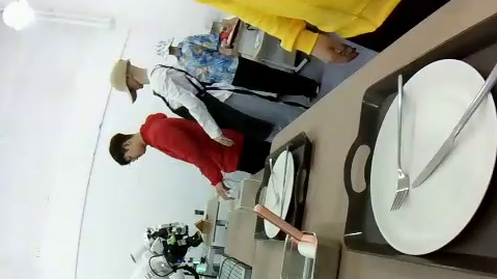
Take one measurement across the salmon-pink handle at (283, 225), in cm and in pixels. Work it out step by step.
Actual span: about 11.2 cm
Opposite edges: (254, 206), (302, 238)
Apparent span = sqrt((302 - 254)^2 + (238 - 206)^2) = 58 px
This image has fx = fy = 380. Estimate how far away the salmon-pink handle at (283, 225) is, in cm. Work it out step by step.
Depth = focal length * actual span / apparent span = 380 * 11.2 / 58 = 73.4 cm
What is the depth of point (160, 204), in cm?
409.8
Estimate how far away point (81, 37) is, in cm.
371.3
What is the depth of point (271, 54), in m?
4.542
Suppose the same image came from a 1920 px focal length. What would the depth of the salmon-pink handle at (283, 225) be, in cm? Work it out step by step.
Depth = focal length * actual span / apparent span = 1920 * 11.2 / 58 = 370.8 cm
